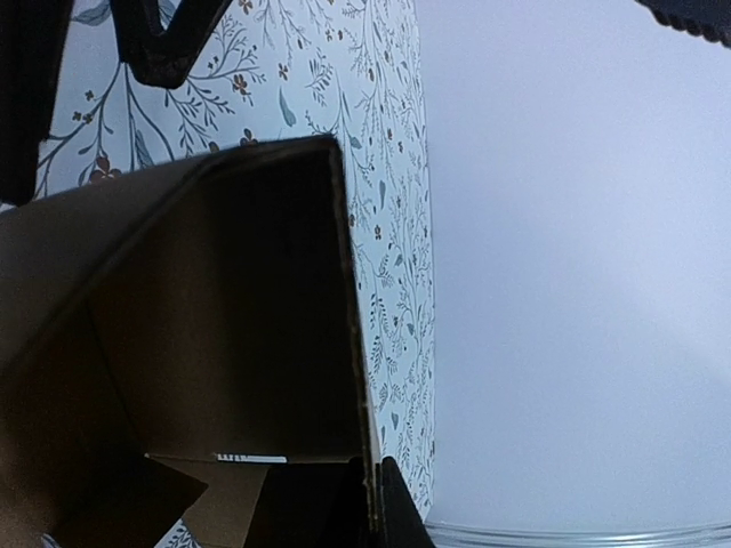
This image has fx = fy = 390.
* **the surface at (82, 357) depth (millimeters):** 119
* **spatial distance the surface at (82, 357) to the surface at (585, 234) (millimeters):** 589
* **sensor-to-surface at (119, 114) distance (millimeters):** 127
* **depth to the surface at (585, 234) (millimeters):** 512
